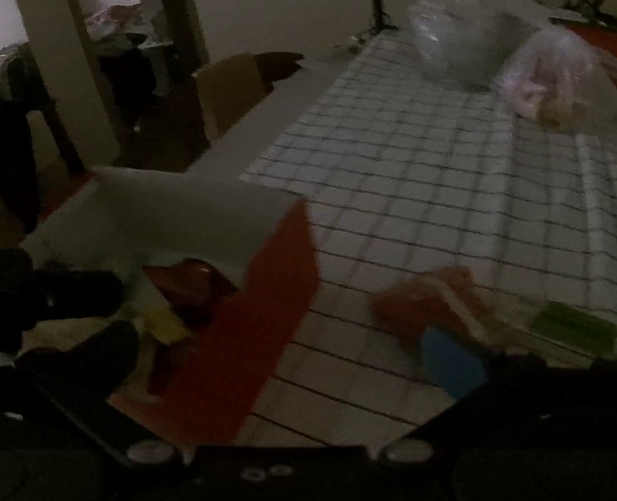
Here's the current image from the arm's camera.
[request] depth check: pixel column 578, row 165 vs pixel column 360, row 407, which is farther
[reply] pixel column 578, row 165
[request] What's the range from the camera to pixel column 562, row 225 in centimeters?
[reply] 43.7
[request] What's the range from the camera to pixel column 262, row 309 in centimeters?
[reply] 32.9
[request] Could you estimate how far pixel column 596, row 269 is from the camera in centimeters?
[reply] 38.0
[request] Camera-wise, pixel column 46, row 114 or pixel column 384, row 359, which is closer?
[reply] pixel column 384, row 359
